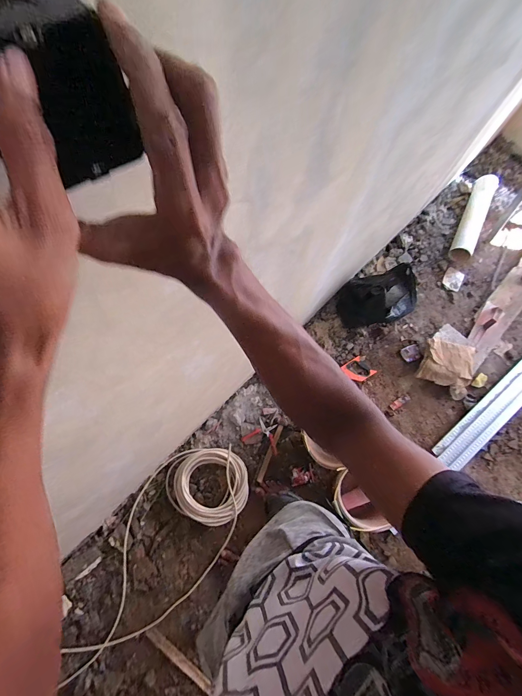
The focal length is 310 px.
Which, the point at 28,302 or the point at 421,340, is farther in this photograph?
the point at 421,340

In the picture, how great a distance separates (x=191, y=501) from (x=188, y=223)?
1.297 m

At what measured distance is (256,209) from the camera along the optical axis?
0.451 meters

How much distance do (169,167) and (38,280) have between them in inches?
3.30

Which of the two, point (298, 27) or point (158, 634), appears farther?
point (158, 634)

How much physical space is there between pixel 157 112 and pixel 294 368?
22.8 cm

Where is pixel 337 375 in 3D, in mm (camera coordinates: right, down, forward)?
(79, 29, 316)

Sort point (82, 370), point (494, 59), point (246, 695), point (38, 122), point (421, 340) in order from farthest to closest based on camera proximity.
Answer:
1. point (421, 340)
2. point (494, 59)
3. point (82, 370)
4. point (246, 695)
5. point (38, 122)

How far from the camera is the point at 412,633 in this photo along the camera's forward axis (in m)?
0.204

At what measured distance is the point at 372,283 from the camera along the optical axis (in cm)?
134.9

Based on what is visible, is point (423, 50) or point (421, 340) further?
point (421, 340)

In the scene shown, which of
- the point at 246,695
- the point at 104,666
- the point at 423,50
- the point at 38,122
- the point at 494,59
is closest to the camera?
the point at 38,122

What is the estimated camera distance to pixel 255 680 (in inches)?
11.07

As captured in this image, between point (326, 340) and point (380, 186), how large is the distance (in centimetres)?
77.3

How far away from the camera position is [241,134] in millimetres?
325

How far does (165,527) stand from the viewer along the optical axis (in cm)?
128.1

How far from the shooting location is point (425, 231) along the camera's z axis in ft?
5.744

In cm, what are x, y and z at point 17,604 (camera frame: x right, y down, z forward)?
(-13.6, 14.3, 17.1)

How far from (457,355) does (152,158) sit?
1651mm

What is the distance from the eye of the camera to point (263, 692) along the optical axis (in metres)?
0.264

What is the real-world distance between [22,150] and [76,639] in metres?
1.600

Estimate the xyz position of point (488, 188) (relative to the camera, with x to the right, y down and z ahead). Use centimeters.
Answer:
(132.4, -92.6, 178.0)

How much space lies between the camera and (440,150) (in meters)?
1.078
